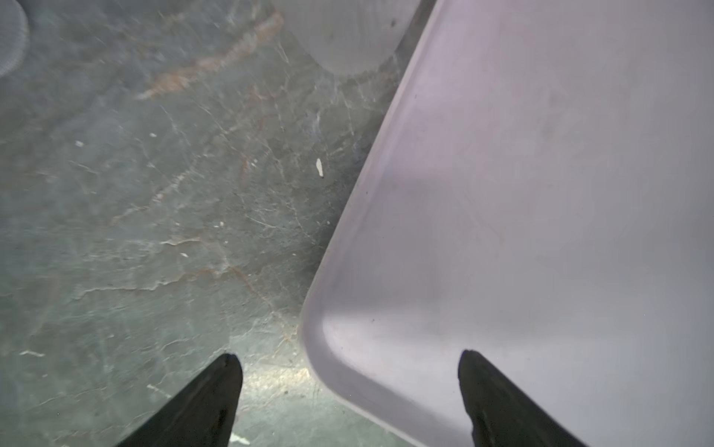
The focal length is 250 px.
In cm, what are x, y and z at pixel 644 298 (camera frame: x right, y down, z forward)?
(14.4, 3.5, 12.1)

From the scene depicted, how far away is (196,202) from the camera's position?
0.139 meters

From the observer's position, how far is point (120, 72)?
5.56 inches

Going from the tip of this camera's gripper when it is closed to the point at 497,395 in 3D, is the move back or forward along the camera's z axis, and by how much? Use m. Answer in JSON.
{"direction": "back", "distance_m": 0.023}

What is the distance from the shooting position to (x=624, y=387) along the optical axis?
0.123 metres

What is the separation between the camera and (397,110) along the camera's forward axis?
127 millimetres

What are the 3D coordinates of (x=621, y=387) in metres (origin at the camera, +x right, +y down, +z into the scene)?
(0.135, 0.076, 0.123)

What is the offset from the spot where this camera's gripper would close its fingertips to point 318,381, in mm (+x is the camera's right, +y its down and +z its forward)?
(-15, 30, 40)

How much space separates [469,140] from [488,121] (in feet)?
0.042

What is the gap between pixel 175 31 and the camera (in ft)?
0.458

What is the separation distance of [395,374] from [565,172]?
0.419 ft

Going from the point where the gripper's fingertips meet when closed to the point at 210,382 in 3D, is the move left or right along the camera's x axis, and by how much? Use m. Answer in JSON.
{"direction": "left", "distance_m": 0.041}

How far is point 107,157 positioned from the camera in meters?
0.143

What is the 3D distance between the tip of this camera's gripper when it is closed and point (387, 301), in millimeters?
43

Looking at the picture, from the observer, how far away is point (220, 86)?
13.6 cm

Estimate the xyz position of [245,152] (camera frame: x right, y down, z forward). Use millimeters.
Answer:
(-56, -35, 136)

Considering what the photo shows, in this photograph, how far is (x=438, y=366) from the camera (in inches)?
5.05

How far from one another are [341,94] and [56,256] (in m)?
0.188

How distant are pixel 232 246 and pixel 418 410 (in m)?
0.128

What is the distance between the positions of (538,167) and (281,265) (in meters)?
0.140

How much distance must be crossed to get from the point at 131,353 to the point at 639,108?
293mm

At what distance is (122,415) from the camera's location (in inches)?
5.76

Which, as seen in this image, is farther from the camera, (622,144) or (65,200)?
(65,200)
